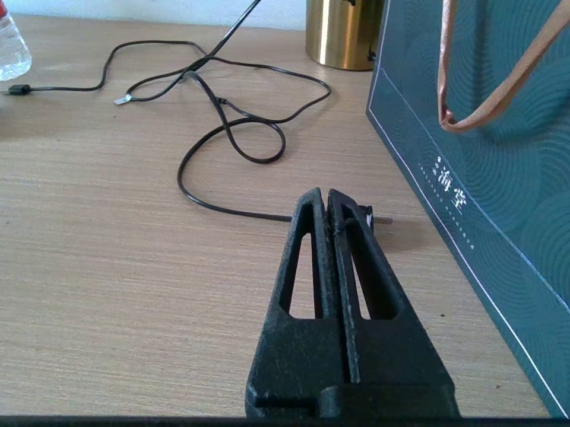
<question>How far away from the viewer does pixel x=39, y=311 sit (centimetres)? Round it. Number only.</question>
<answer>24</answer>
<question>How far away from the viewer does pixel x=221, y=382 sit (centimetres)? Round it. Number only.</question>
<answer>21</answer>
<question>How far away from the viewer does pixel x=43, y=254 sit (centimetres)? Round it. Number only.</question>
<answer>27</answer>
